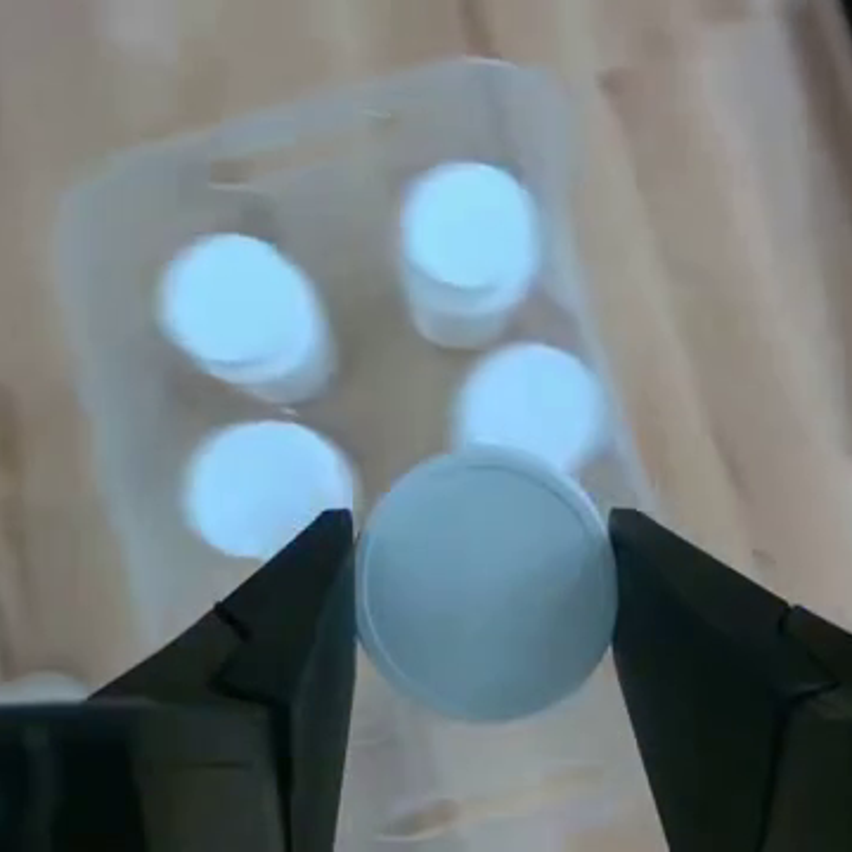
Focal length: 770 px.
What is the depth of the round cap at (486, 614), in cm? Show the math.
Physical size ≈ 3.5 cm
Opposite edges: (486, 448), (486, 720)
Size in the image = 720 - 448 = 272 px
Distance = focal length · physical size / size in the image = 770 · 3.5 / 272 = 9.9 cm
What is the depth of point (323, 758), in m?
0.086
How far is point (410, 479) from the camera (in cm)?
10.2
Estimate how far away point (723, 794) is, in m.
0.074
